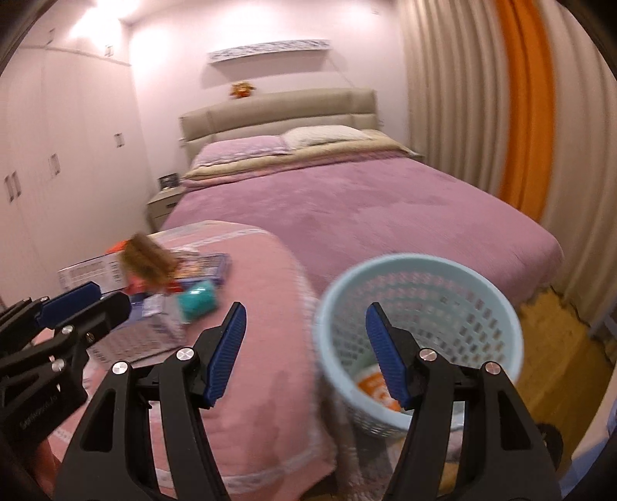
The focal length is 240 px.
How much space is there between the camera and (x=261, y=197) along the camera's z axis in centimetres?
115.3

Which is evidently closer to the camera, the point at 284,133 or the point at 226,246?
the point at 226,246

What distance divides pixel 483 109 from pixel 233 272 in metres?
2.02

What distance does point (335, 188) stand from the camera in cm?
116.2

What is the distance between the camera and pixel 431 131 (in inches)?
74.29

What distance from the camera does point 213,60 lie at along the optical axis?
1.53 meters

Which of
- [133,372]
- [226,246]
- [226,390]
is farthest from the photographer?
[226,246]

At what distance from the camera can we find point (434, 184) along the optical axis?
1122mm

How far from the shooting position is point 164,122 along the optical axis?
5.873 feet

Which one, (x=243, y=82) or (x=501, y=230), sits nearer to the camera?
(x=501, y=230)

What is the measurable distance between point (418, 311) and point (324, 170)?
125.6 cm

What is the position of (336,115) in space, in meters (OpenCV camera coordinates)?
(0.265, -1.286, 1.994)

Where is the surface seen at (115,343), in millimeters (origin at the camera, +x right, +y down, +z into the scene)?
(-206, 99, 176)

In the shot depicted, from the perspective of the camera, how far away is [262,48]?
1.57 m

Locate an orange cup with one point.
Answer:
(372,387)

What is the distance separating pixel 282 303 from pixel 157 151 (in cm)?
248.3

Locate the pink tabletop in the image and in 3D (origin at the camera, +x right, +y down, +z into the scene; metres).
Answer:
[262,347], at (-0.047, 0.099, 0.225)

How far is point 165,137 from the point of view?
1871 millimetres

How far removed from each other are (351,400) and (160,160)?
2604 millimetres
